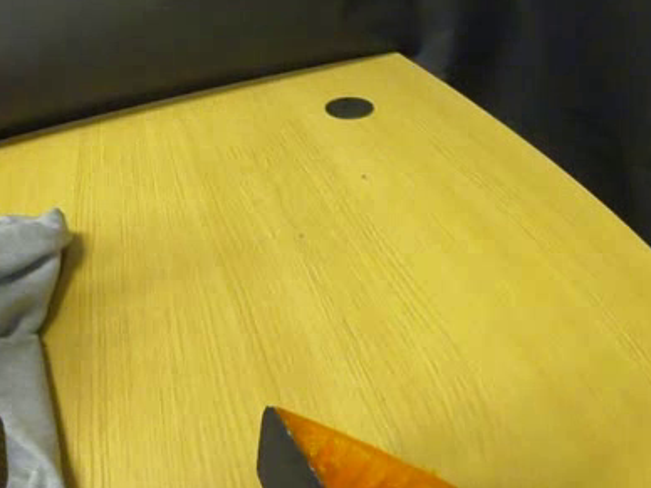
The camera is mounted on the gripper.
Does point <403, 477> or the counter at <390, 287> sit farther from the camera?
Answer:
counter at <390, 287>
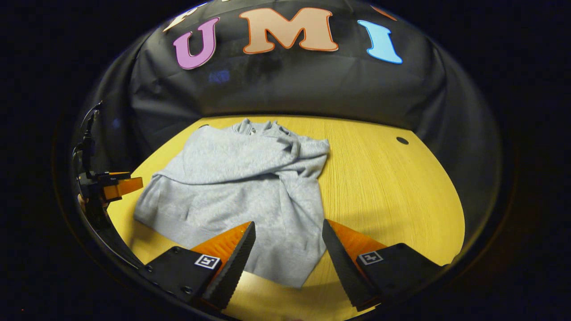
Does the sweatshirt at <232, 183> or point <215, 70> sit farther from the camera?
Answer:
point <215, 70>
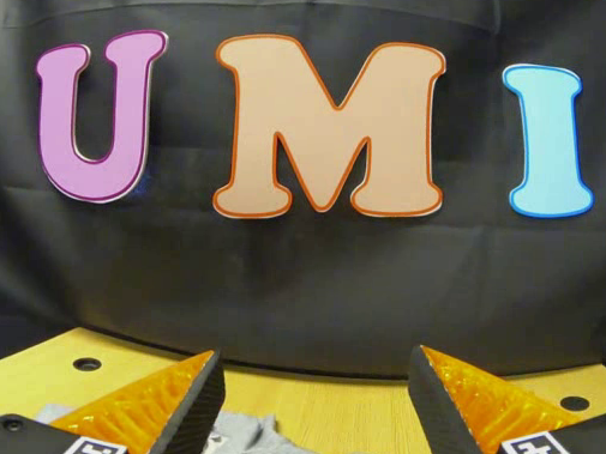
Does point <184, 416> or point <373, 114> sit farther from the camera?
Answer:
point <373, 114>
